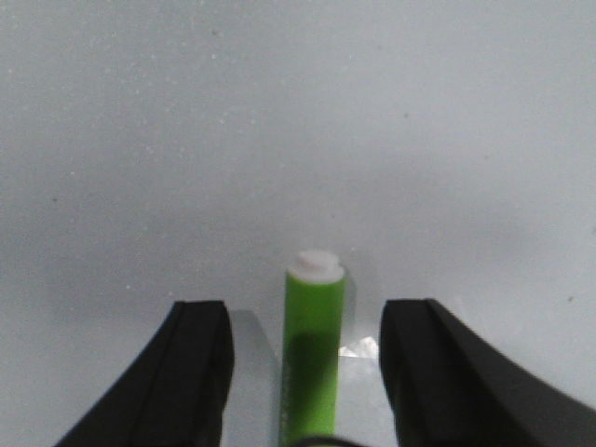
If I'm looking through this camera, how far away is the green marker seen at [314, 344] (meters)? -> 0.120 m.
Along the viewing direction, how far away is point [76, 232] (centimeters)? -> 13.1 cm.
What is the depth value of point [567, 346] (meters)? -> 0.135 m.
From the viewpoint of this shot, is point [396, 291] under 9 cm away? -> No.
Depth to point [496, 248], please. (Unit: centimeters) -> 13.1 cm.
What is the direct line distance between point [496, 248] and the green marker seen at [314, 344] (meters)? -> 0.058 m.
